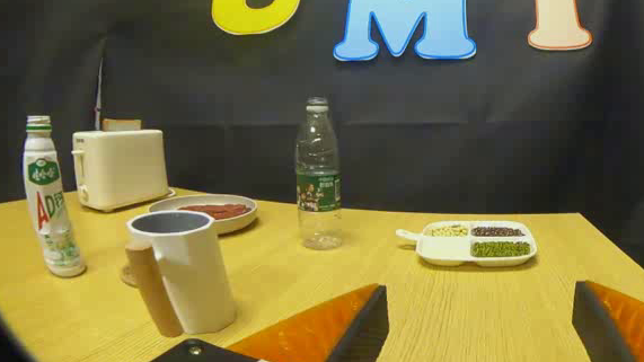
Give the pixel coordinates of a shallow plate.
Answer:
[212,211]

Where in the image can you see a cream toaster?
[118,167]

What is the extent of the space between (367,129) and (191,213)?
0.594m

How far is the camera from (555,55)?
68.8 centimetres

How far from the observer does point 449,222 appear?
496 mm

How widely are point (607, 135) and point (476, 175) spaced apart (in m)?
0.352

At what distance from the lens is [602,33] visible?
2.068ft

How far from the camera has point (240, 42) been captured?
920mm

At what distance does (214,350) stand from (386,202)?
2.590 feet

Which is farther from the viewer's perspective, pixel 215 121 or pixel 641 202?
pixel 215 121

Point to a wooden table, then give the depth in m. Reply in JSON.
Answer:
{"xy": [477, 354], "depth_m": 0.234}

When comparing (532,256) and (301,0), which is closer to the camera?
(532,256)

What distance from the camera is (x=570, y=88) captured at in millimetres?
689

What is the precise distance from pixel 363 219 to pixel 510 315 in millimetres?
393

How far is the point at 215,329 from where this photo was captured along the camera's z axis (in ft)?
0.987

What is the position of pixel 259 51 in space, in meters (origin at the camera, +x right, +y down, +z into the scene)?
(-0.185, -0.363, 0.907)

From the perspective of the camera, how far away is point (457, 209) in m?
0.822

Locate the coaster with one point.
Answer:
(125, 276)

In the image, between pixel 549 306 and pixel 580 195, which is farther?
pixel 580 195

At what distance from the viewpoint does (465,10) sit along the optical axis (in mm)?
742

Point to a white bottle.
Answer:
[51, 203]

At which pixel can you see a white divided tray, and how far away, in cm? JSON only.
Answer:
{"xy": [477, 244], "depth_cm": 41.4}

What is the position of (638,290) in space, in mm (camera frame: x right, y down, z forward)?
(295, 142, 255)
